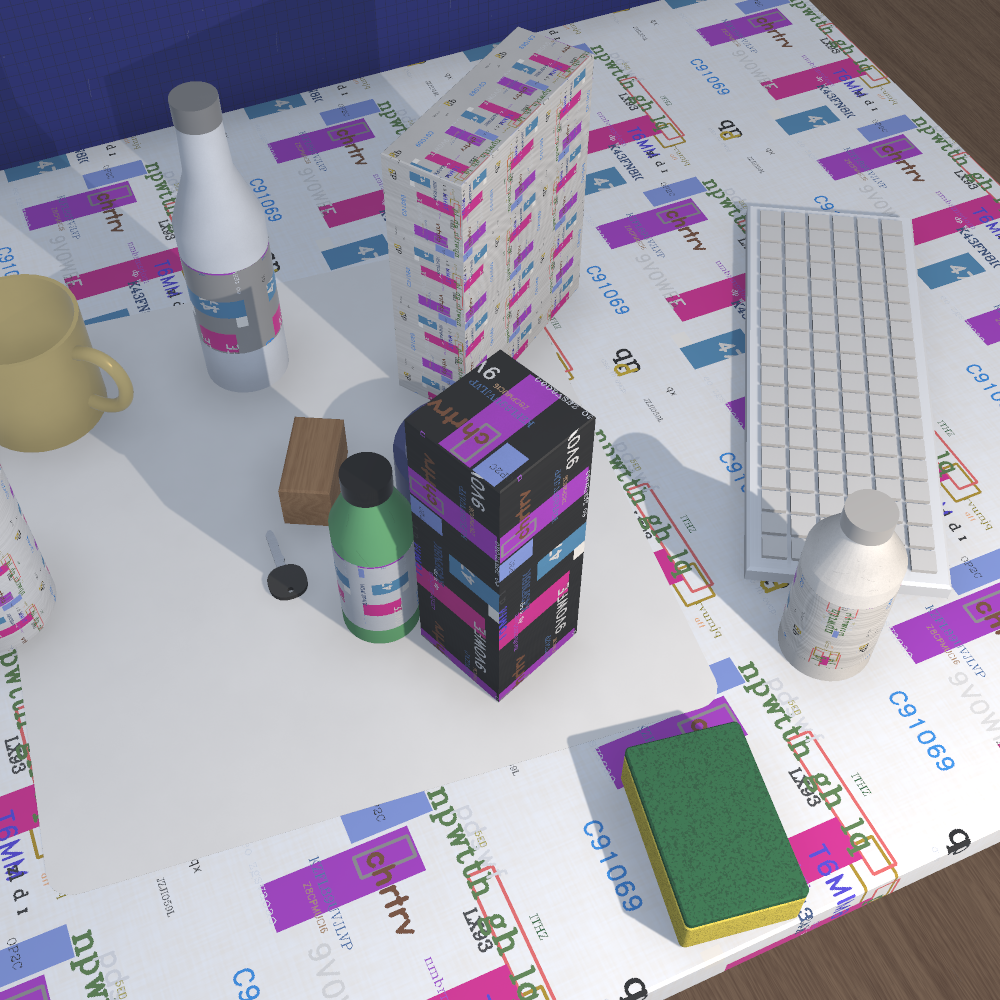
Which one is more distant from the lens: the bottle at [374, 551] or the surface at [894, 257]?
surface at [894, 257]

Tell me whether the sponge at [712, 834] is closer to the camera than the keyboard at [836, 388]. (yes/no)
Yes.

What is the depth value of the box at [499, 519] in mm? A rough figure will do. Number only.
680

